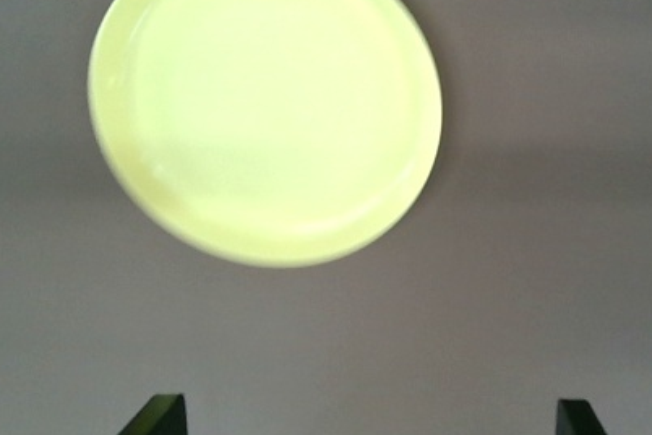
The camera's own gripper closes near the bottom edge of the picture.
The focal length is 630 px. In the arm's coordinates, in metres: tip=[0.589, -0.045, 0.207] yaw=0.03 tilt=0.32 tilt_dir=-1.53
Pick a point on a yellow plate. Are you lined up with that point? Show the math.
Yellow plate: pixel (266, 99)
Going straight down, the gripper lands at: (393, 135)
Offset right in the picture ~ -0.069 m
Offset up in the picture ~ 0.022 m
Picture right, in the arm's axes = (cos(yaw), sin(yaw)) = (cos(0.03), sin(0.03)) = (1.000, 0.030)
Picture up, in the arm's axes = (-sin(yaw), cos(yaw)) = (-0.030, 1.000)
Move = offset right * picture right + offset up * picture up = -0.069 * (1.000, 0.030) + 0.022 * (-0.030, 1.000) = (-0.070, 0.020) m
New position = tip + move = (0.589, -0.045) + (-0.070, 0.020) = (0.519, -0.025) m
Distance to move = sqrt((-0.070)**2 + 0.020**2) = 0.073 m
Lined up (within 0.02 m)? 0.073 >= 0.02, so no
